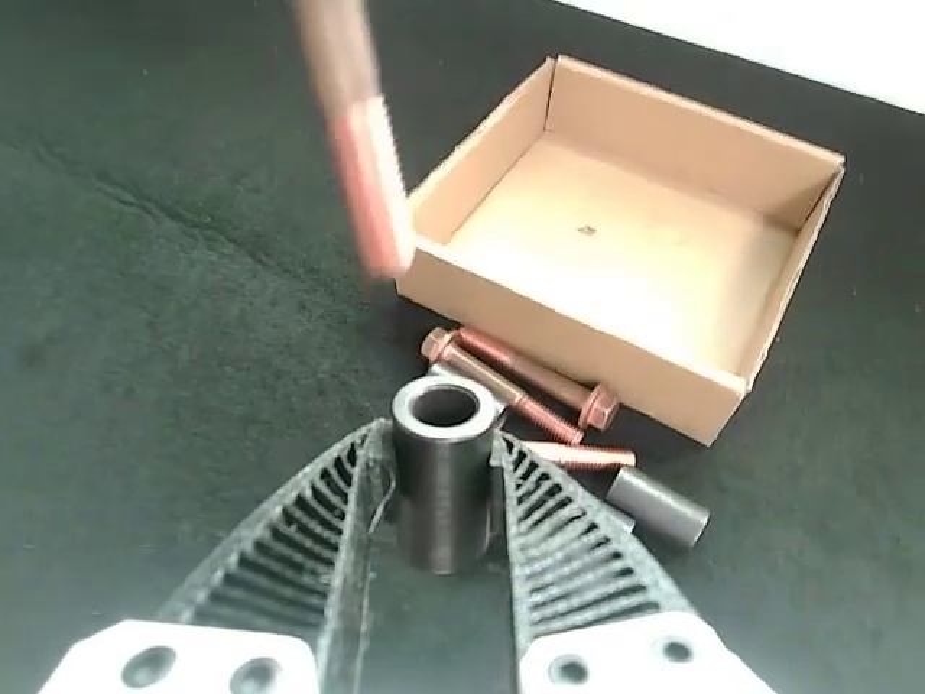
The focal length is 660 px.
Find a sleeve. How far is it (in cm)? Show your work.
Position in the image: (658, 506)
Edge pixels: (645, 528), (668, 488)
Apparent size = sqrt((668 - 645)**2 + (528 - 488)**2) = 46 px
Actual size ~ 1.6 cm
Distance from the camera = focal length * actual size / apparent size = 660 * 1.6 / 46 = 23.0 cm
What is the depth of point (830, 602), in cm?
22.4
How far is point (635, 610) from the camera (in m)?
0.085
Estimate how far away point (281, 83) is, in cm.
41.5
